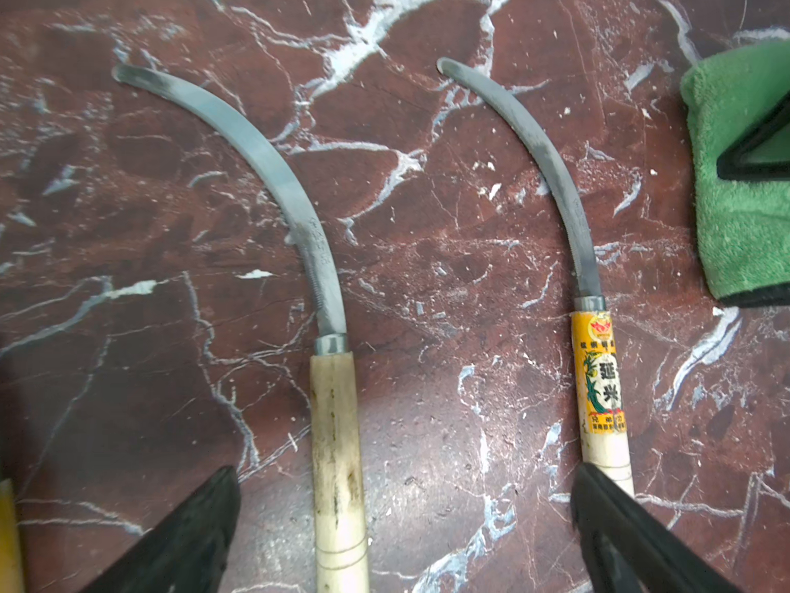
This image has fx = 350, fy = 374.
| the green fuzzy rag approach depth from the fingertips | 14 cm |
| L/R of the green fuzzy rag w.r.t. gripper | right |
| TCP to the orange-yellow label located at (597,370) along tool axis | 9 cm |
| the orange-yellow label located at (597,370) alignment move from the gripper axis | 11 cm to the right, 4 cm down |
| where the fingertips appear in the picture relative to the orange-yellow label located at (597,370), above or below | below |
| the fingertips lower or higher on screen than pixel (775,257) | lower |
